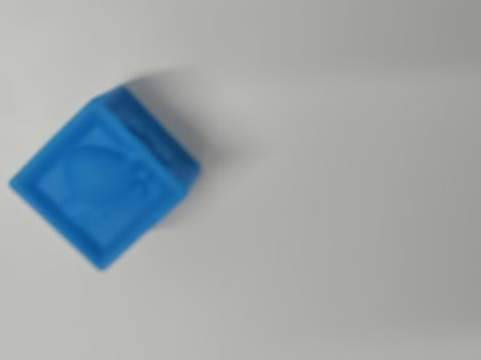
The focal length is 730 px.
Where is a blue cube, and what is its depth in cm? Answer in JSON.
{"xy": [114, 172], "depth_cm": 30.7}
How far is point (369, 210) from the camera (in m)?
0.36
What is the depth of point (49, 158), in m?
0.30
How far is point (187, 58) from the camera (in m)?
0.34
